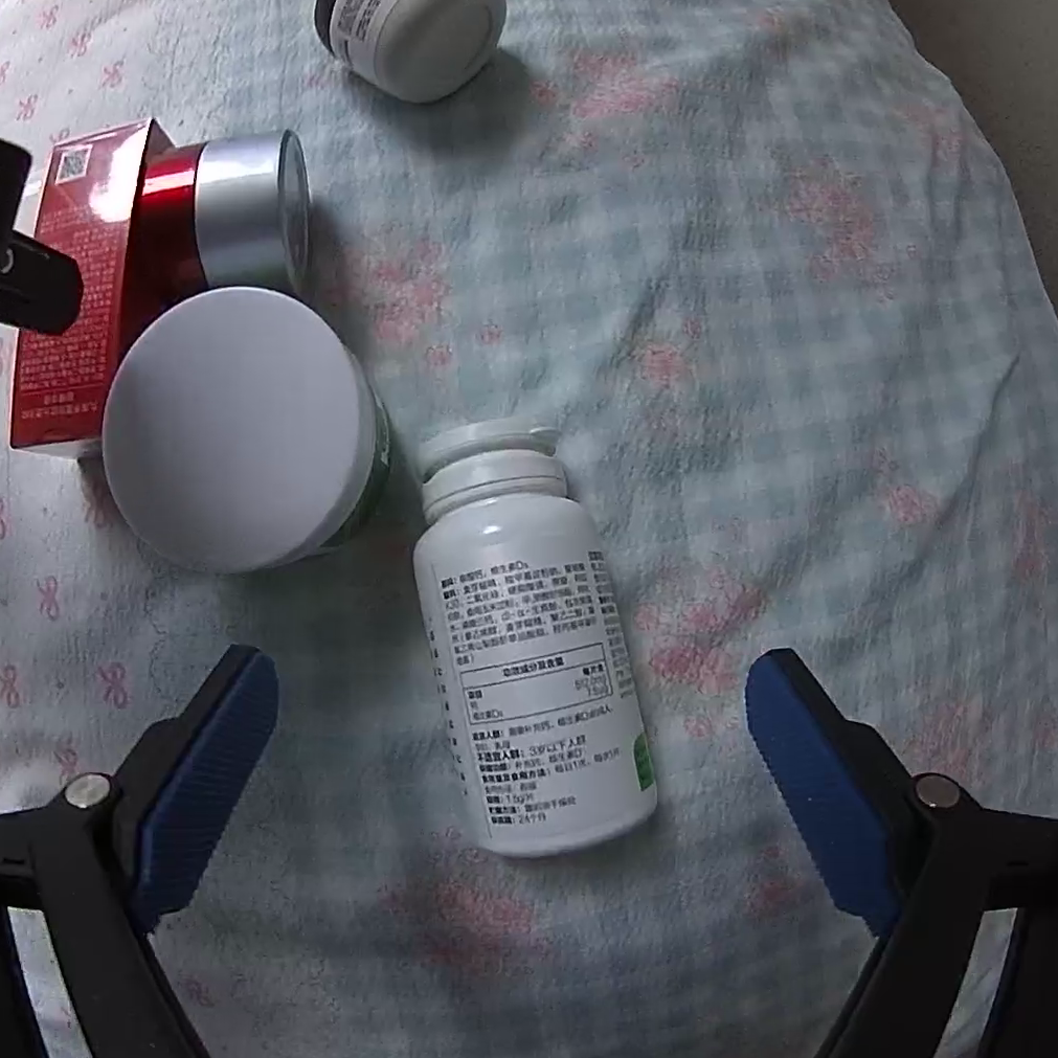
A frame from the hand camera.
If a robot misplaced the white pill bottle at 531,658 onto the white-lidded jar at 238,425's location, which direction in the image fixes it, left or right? Right
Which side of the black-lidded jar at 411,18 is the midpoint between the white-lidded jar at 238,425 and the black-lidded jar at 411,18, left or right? Left
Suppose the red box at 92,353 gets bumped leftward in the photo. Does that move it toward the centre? No
